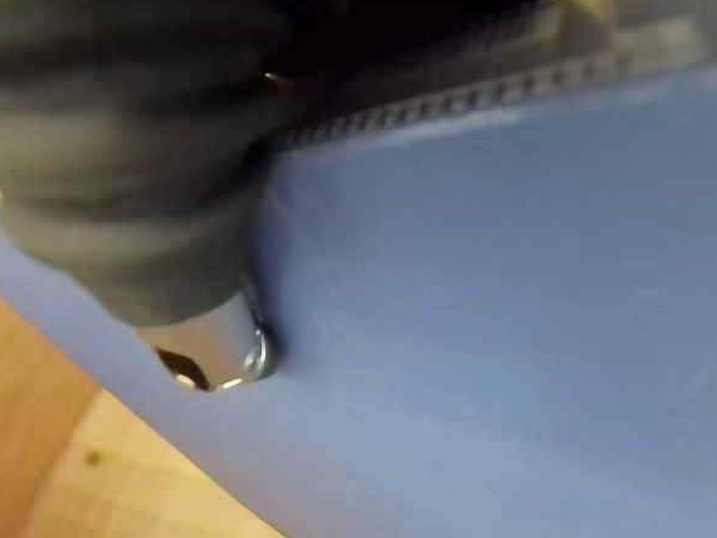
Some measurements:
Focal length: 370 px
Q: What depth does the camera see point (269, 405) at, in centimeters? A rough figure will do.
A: Around 12 cm.
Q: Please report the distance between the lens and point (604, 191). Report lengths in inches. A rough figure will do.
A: Around 2 in.
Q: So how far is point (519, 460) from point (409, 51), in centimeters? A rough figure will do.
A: Around 9 cm.
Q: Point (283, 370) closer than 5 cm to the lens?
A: No.
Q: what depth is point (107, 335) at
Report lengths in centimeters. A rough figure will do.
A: Around 13 cm.
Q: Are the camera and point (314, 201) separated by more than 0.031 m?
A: Yes.
